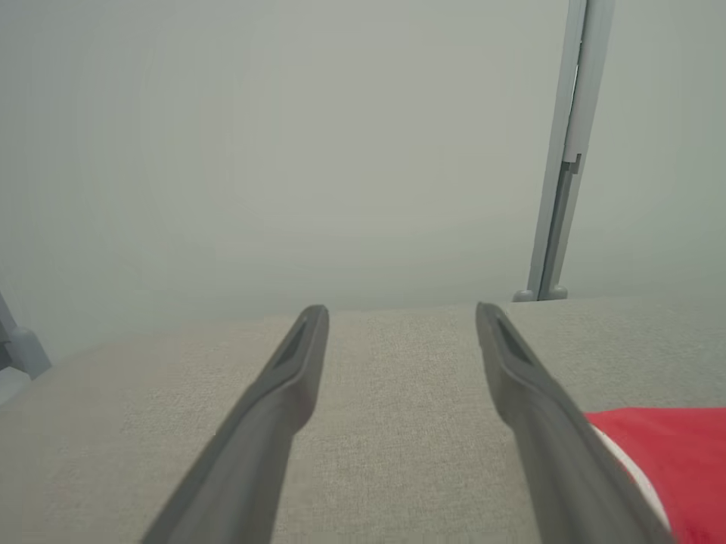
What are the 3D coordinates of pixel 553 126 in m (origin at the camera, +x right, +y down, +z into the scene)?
(0.328, -0.253, 0.609)

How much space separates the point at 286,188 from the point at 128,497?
1.596ft

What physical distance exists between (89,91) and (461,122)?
1.814ft

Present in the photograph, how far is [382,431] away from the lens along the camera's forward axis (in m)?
0.257

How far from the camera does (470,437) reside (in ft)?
0.793

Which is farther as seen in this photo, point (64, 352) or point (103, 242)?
point (64, 352)

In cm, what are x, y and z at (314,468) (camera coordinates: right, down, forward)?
(-3.1, 12.7, 23.6)

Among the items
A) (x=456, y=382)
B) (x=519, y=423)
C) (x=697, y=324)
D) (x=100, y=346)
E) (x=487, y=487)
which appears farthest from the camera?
(x=100, y=346)

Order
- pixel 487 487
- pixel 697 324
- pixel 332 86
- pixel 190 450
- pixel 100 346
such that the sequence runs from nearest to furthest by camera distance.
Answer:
1. pixel 487 487
2. pixel 190 450
3. pixel 697 324
4. pixel 100 346
5. pixel 332 86

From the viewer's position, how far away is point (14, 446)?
29.1 cm

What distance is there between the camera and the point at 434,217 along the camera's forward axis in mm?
660

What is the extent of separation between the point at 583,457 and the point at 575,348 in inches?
12.39

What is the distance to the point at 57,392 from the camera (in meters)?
0.350

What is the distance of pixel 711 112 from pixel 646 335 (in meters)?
0.548

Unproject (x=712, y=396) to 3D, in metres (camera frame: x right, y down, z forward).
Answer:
(0.278, 0.099, 0.251)

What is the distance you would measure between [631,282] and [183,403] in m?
0.829

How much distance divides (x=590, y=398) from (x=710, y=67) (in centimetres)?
68.4

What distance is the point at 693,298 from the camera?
0.413 metres

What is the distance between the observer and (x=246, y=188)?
63.1 cm

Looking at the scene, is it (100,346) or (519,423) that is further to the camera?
(100,346)

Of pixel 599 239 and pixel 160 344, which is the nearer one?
pixel 160 344

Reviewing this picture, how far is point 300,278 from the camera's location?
0.693m

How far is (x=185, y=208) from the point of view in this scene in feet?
2.099
